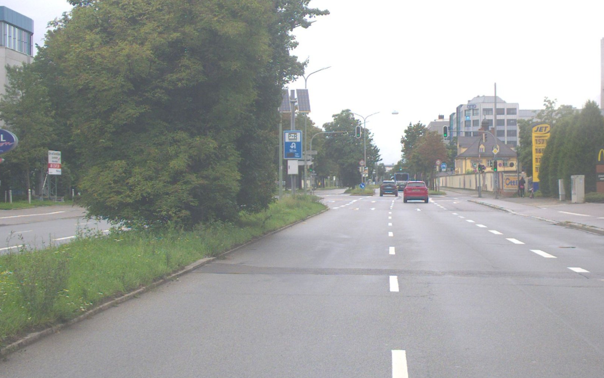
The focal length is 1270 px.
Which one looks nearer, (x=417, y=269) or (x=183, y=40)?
(x=417, y=269)

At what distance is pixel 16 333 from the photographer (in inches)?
428

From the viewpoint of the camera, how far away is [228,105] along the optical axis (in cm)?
2732

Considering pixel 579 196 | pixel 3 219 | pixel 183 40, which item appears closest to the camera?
pixel 183 40

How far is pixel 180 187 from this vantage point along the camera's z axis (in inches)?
984

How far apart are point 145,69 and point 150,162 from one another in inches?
72.7

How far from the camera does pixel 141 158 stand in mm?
25898

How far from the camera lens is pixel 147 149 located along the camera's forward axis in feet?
84.4

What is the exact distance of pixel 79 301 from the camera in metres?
13.1

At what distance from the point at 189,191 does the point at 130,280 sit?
357 inches

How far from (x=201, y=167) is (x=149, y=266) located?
29.0ft

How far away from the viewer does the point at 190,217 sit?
24.4m

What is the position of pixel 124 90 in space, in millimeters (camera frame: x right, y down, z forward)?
(-3551, -1950, 25455)

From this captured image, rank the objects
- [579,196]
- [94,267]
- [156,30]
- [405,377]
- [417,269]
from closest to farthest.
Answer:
[405,377], [94,267], [417,269], [156,30], [579,196]

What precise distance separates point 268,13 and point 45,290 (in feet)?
47.4

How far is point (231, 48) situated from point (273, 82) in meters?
5.49

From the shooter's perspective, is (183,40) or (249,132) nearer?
(183,40)

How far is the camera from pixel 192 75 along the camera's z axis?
2611 cm

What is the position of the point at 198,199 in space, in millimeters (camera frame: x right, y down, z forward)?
(-2020, 204, 24819)

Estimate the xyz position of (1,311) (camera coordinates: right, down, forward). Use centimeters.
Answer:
(-270, 109, 1146)

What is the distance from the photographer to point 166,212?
2527cm

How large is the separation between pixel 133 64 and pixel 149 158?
1876 mm

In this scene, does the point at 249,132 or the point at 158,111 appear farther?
the point at 249,132
